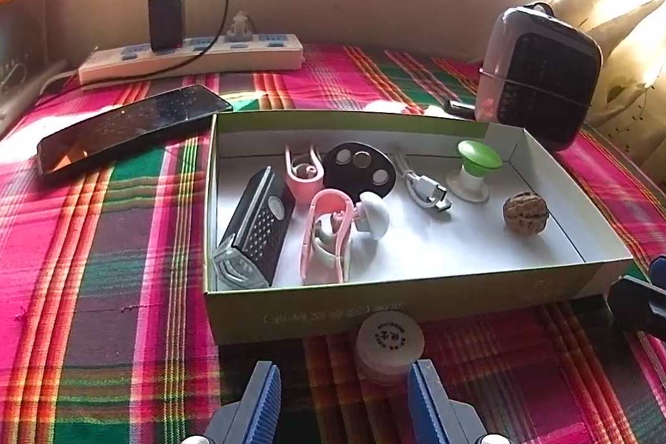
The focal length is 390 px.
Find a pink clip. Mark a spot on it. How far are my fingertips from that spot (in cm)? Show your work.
Where the fingertips would meet: at (341, 373), depth ≈ 13.1 cm
Pink clip: at (330, 201), depth ≈ 19.3 cm
Forward = object depth - fingertip depth = 19.3 - 13.1 = 6.2 cm
Right of the fingertips ≈ -0.6 cm
Down from the fingertips ≈ -7.1 cm
Straight-line distance = √(forward² + right² + down²) = √(6.2² + (-0.6)² + (-7.1)²) = 9.4 cm
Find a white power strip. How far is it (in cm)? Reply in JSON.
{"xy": [271, 51], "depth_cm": 35.7}
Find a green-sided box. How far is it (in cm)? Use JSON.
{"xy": [581, 244], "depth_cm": 23.1}
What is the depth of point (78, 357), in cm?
13.9
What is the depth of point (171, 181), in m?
0.223
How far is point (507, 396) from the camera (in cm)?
15.9
